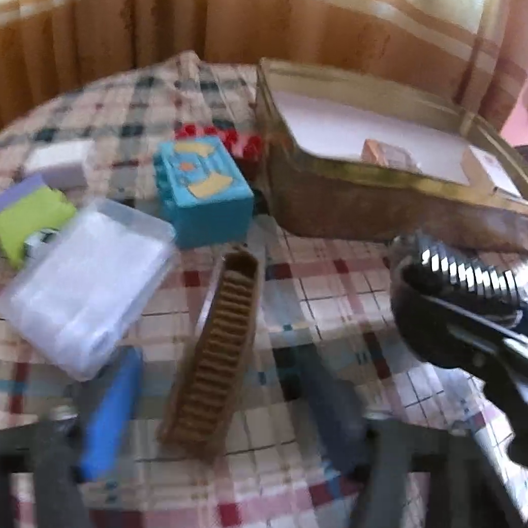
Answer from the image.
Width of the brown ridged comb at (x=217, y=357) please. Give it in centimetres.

The brown ridged comb at (x=217, y=357): about 2.3 cm.

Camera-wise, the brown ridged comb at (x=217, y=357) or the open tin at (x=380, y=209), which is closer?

The brown ridged comb is in front.

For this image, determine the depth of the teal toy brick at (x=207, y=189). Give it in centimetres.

I'd estimate 14.9 cm.

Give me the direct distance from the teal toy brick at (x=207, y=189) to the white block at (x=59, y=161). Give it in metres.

Approximately 0.111 m.

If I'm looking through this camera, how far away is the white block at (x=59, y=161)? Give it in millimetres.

Roughly 180 mm.

